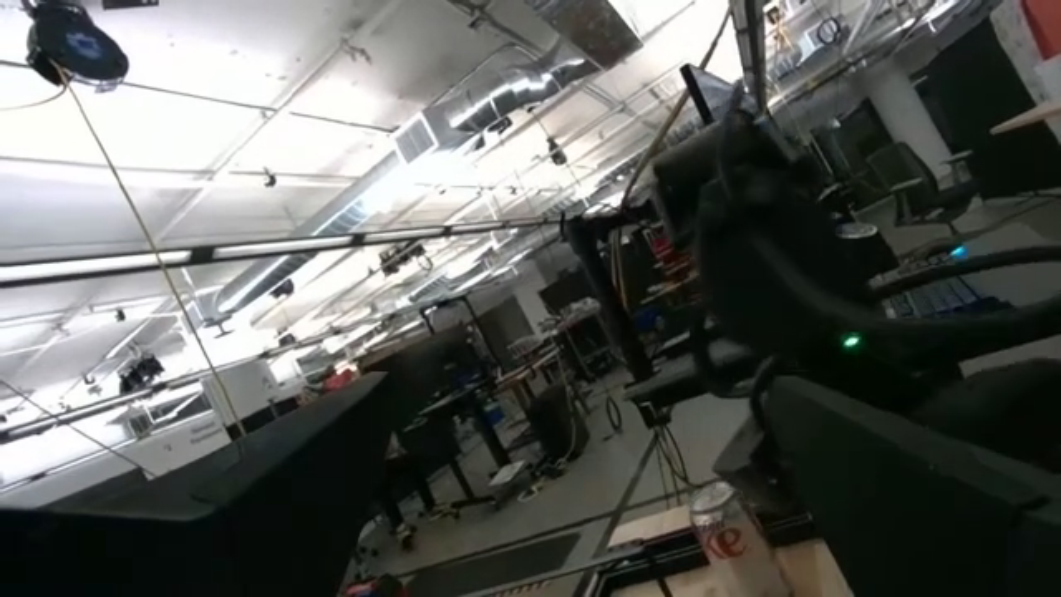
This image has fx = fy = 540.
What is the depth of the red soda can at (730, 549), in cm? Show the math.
Physical size ≈ 6.0 cm
Edge pixels: (710, 560), (761, 533)
Size in pixels = √((761 - 710)² + (560 - 533)²) = 58 px
Distance = focal length × physical size / size in pixels = 540 × 6.0 / 58 = 55.9 cm
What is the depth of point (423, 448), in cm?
433.3
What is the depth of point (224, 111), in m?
3.030
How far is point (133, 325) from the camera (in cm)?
465.6
